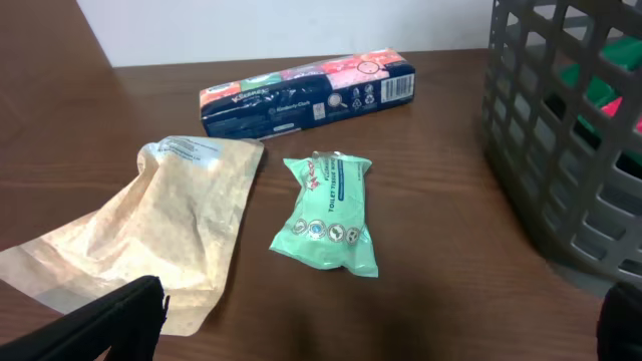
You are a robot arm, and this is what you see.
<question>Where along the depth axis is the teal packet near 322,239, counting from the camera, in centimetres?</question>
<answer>It's about 24.7 cm away.</answer>
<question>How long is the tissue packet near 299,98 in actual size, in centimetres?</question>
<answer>26.6 cm or so.</answer>
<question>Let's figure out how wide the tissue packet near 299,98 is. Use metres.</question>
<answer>Best guess: 0.077 m.</answer>
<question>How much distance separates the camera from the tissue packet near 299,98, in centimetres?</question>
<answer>That's 38.7 cm.</answer>
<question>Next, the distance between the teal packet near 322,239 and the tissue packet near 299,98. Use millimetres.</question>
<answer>201 mm or so.</answer>
